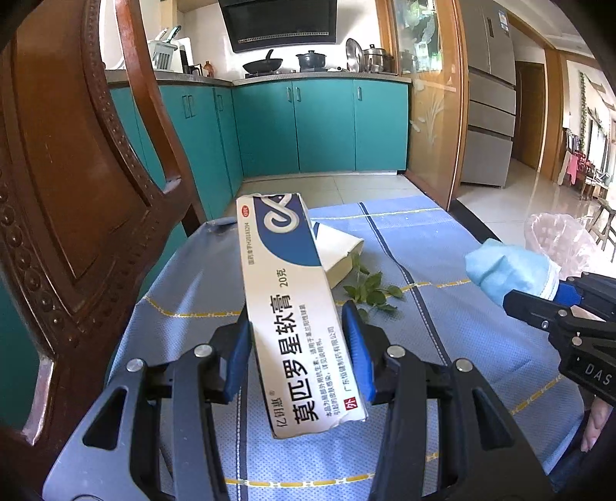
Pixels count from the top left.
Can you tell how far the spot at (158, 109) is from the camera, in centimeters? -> 23.4 cm
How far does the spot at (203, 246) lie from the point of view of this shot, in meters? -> 0.306 m
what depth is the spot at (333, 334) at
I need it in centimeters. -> 9.8 cm
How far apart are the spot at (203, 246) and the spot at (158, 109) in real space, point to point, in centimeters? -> 20.4 cm
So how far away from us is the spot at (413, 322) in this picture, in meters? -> 0.187 m
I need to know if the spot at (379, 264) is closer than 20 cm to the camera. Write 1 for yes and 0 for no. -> 0
